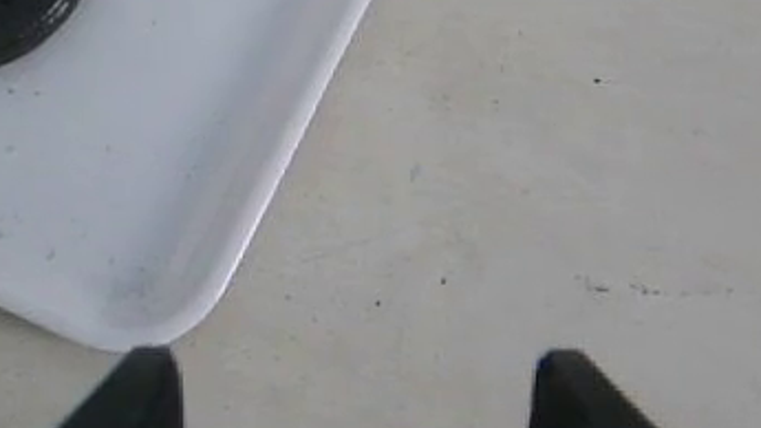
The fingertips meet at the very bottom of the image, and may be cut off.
<question>if the hand moves 10 cm straight ahead, does it still fall short of the white tray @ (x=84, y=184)
A) Yes
B) No</question>
<answer>A)</answer>
<question>Does the white tray appear on the right-hand side relative to the gripper?
A) No
B) Yes</question>
<answer>A)</answer>
